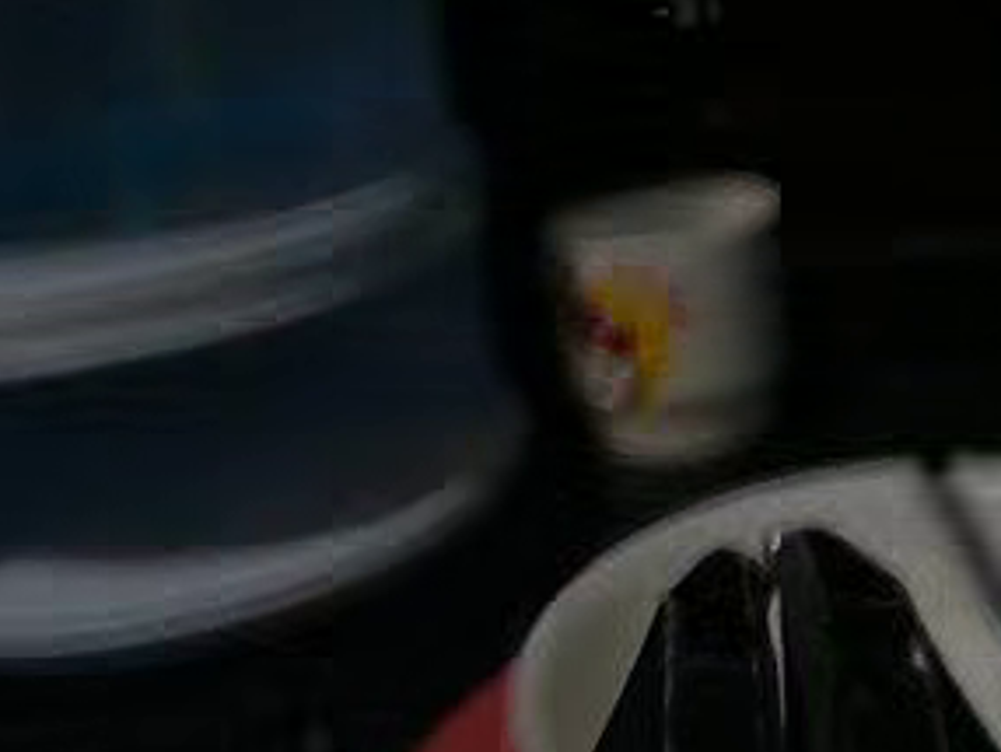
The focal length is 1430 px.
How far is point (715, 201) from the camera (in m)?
0.524
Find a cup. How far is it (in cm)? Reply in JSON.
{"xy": [673, 327], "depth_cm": 48.1}
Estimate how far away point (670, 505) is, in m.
0.474
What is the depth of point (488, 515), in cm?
47.6
